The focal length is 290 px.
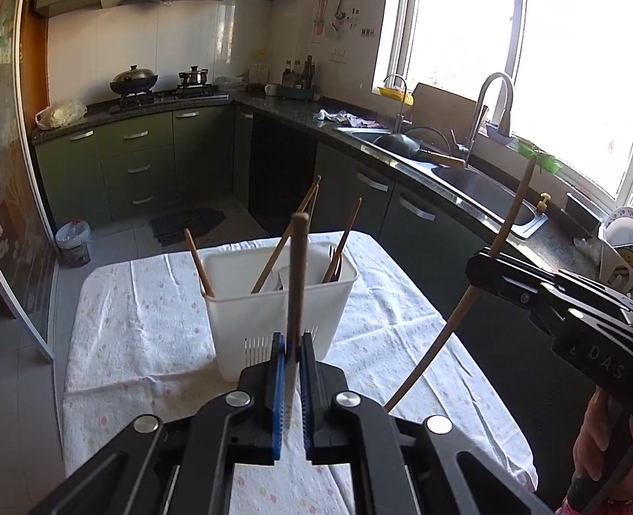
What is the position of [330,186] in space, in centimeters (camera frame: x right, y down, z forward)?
(5.8, -27.0, 109.9)

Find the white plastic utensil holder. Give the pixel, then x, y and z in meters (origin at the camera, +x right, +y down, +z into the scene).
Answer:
[264, 321], at (-0.047, 0.059, 0.263)

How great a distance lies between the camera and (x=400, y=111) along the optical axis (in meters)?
1.249

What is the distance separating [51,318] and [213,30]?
2189 millimetres

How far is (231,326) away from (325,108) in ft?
5.191

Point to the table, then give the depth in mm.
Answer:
[127,321], 360 mm

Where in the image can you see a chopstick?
[299, 264]

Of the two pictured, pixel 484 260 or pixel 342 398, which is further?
pixel 484 260

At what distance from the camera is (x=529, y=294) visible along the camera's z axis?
116mm

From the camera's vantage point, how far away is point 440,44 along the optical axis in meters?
1.109

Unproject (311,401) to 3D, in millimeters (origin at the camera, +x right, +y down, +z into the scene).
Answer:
(-1, 41, 77)

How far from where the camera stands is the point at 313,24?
60.72 inches

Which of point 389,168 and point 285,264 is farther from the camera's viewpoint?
point 389,168

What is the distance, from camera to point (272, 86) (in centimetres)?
174.5

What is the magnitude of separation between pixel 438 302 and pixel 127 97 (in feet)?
6.573

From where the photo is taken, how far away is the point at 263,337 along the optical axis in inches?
11.00

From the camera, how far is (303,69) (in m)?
1.698

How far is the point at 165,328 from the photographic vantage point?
0.368 metres

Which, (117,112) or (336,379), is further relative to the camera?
(117,112)

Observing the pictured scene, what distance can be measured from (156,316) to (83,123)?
1.502 meters
